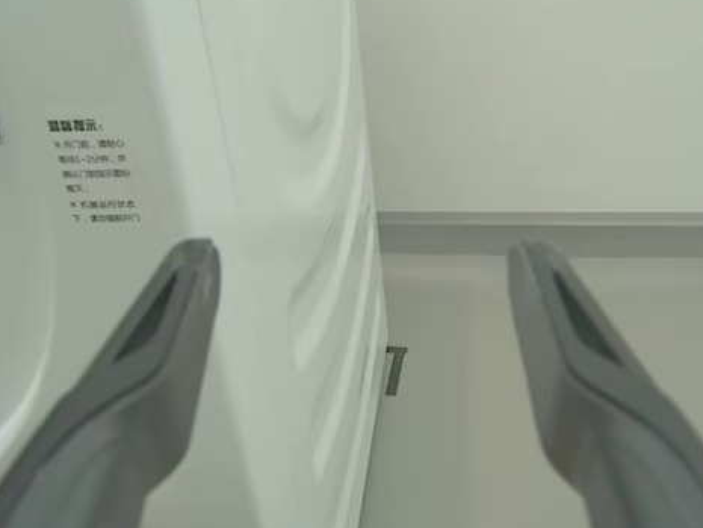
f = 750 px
- Quick one: depth of point 452,220? Use millimeters. Number only.
= 1027
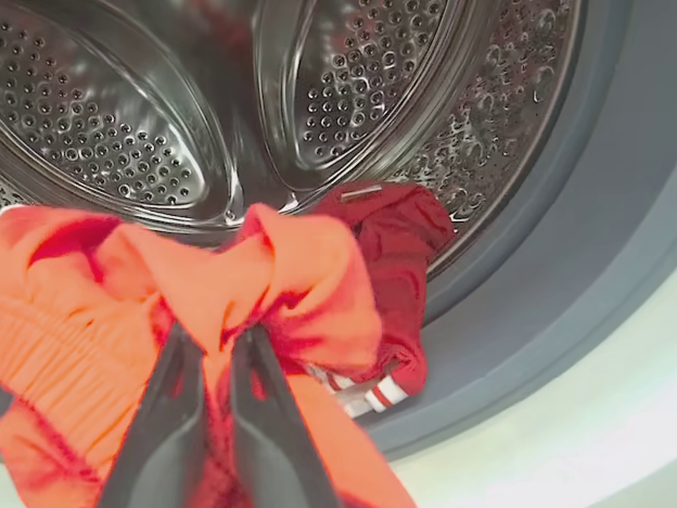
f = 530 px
- Quick one: depth of point 543,197? Use millimeters. Number only.
= 244
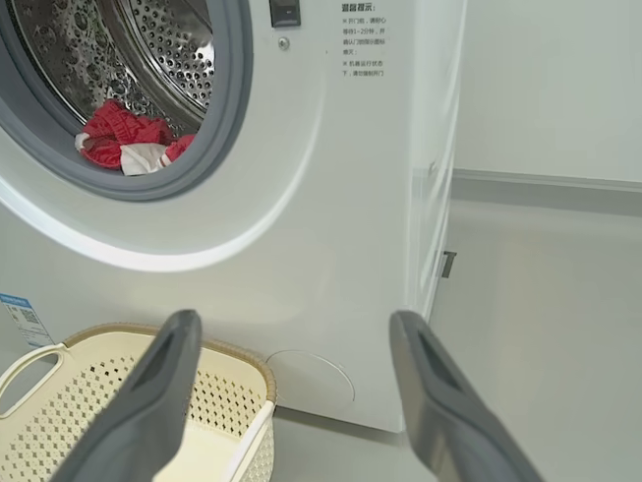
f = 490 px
- Quick one: depth of the drum at 140,34? Use millimeters. Number only.
= 792
